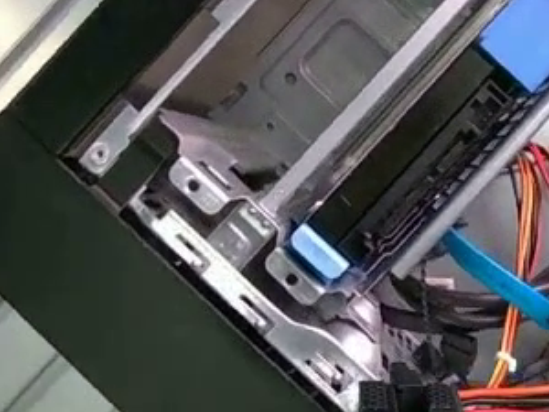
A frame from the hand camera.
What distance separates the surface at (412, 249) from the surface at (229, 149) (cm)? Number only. 7.7
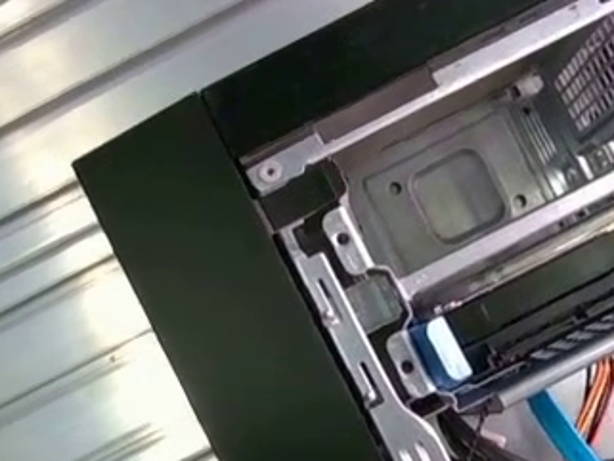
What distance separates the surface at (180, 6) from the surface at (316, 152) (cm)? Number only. 21.5
